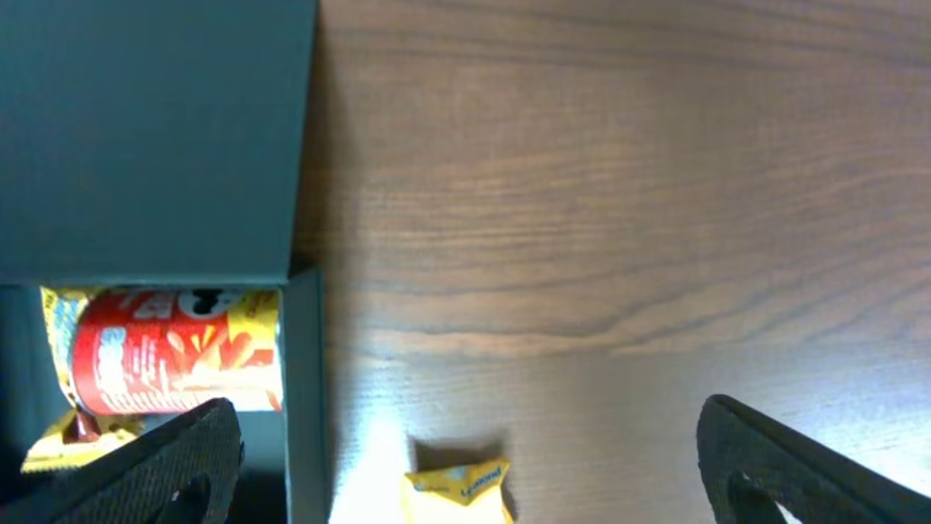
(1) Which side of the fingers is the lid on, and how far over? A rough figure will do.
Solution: Left: 0.16 m
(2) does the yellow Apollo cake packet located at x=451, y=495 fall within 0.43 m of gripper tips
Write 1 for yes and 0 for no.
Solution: 1
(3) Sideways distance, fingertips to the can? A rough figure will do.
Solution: Left: 0.14 m
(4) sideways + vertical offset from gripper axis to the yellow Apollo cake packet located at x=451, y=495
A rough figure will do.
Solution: Left: 0.01 m, down: 0.19 m
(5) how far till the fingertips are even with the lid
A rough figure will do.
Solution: 0.19 m
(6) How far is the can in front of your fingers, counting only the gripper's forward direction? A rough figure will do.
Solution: 0.12 m
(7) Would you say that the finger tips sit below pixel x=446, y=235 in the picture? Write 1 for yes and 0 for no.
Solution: 1
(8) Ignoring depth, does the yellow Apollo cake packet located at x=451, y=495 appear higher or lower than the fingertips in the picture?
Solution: Lower
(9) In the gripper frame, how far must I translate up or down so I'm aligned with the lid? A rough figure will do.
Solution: Up: 0.05 m
